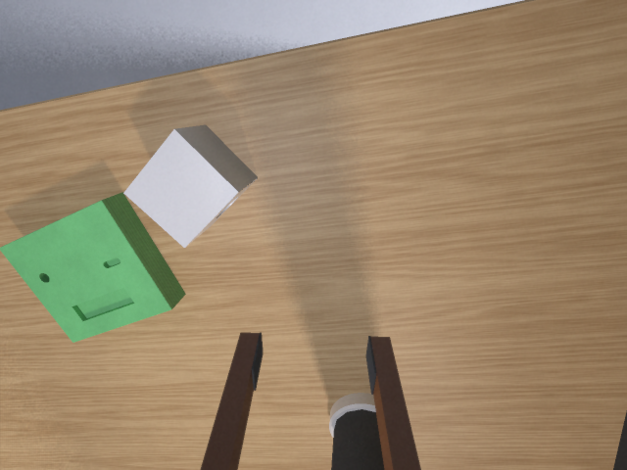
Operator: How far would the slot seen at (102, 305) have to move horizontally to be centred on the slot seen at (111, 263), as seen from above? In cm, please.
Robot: 6.1cm
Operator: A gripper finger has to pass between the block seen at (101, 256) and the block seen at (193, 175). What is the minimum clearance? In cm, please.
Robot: 5.0cm
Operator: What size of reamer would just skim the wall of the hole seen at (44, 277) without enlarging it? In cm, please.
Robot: 1.2cm
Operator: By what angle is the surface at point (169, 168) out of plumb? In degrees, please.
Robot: 90°
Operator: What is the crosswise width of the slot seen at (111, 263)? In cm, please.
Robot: 0.8cm
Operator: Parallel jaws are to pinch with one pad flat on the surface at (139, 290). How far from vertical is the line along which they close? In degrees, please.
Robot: 0°
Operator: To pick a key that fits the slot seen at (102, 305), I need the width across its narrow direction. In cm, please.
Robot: 2.2cm
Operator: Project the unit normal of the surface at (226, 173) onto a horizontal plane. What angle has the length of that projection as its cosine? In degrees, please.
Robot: 1°
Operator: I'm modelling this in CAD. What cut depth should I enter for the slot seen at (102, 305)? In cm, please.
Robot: 0.6cm
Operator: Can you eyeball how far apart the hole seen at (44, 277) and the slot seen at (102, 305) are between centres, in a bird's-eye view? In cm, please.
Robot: 7.1cm
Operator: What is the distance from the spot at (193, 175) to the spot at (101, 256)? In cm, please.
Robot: 16.4cm
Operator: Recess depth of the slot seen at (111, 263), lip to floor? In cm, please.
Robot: 0.6cm
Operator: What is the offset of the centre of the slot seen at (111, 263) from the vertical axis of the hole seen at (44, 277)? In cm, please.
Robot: 9.2cm
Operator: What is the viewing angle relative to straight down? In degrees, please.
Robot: 23°
